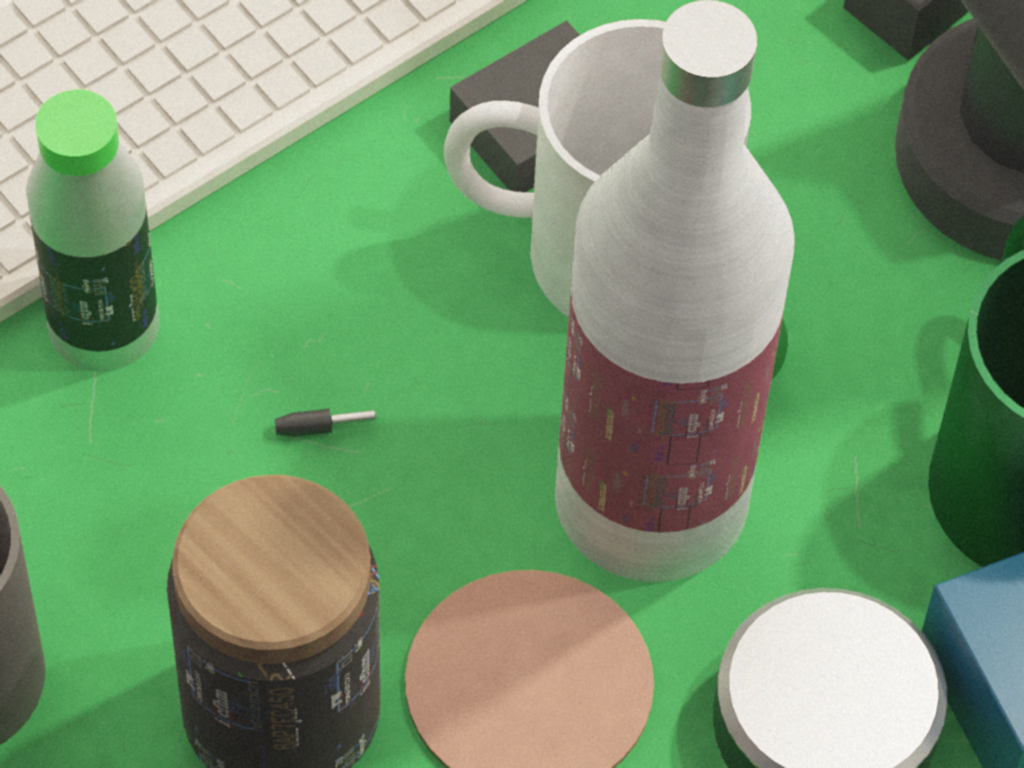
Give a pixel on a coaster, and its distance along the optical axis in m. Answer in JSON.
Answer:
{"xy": [529, 675], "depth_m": 1.339}

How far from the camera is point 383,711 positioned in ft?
4.376

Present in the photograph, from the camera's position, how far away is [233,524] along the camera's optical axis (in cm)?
123.3

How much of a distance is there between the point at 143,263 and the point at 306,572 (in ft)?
0.628

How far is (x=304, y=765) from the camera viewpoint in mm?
1289

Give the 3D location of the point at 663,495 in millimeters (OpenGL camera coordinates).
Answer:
(56, -41, -1306)

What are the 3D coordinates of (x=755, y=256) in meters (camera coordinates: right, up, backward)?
(0.083, 0.043, -1.199)

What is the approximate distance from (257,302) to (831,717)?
298mm

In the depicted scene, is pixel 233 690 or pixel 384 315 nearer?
pixel 233 690

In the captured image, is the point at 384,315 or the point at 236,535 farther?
the point at 384,315

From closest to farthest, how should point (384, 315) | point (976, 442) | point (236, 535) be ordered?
point (236, 535), point (976, 442), point (384, 315)

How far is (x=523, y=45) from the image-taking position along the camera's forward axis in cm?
146.4

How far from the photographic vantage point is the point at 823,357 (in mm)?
1419

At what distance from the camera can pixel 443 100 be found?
147.9 cm

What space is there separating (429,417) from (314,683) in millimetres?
193

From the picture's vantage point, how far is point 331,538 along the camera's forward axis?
1231 millimetres

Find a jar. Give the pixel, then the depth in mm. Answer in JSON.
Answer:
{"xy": [276, 627], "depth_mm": 1213}

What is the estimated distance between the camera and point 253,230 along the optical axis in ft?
4.734

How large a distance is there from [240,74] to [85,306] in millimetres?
150
